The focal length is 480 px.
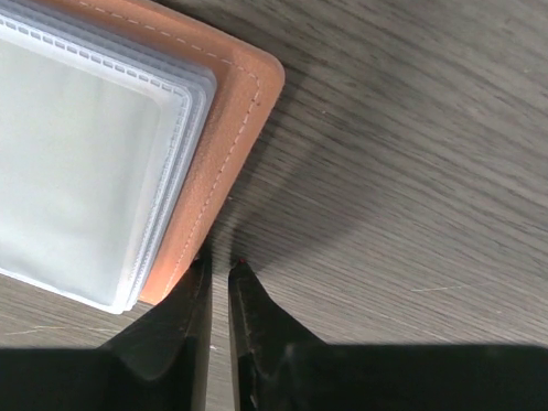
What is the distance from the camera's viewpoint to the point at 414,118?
0.324 feet

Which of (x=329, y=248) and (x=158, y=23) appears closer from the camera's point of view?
(x=158, y=23)

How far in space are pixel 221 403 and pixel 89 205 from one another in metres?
0.181

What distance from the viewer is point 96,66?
0.266 ft

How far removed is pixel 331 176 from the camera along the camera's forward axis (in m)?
0.113

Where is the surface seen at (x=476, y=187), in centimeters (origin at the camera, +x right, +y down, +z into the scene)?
(4.5, -0.4, 11.3)

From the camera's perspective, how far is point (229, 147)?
3.87 inches

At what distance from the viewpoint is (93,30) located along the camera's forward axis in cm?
8.1

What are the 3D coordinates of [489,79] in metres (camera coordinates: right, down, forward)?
(0.039, -0.023, 0.091)

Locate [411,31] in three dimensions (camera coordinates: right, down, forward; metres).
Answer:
(0.023, -0.030, 0.085)

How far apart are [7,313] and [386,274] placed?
157 millimetres

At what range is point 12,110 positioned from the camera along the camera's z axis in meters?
0.089

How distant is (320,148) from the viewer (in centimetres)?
10.7

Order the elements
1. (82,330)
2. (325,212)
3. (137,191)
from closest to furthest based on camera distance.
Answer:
(137,191) → (325,212) → (82,330)

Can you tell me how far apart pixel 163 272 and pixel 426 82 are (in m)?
0.084

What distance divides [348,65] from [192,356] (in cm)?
6.1

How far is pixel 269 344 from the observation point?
0.081 metres

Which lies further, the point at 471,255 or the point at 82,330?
the point at 82,330

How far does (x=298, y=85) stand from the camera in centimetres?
9.4

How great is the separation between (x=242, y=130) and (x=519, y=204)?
0.223 ft

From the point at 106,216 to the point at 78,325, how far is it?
106mm

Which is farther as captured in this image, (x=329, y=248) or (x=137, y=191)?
(x=329, y=248)

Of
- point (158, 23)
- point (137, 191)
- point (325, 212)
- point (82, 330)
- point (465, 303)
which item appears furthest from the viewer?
point (82, 330)
